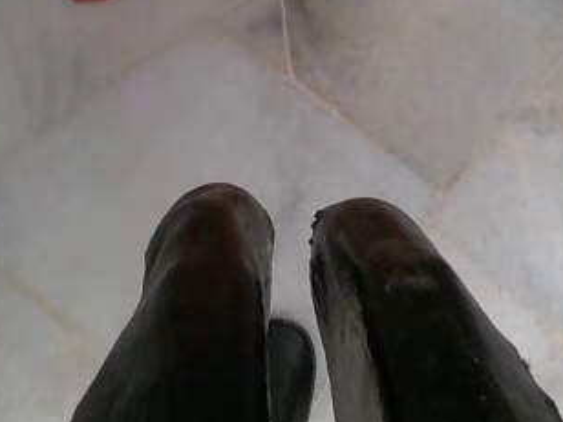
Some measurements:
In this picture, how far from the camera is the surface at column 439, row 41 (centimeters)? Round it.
Approximately 65 centimeters.
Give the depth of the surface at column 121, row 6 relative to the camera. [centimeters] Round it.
Approximately 65 centimeters.
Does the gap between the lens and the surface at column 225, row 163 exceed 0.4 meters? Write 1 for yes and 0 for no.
1
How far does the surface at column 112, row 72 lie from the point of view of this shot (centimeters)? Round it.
Approximately 65 centimeters.
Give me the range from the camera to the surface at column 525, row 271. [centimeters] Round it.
Approximately 64 centimeters.
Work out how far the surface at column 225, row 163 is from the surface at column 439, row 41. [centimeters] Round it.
Approximately 22 centimeters.
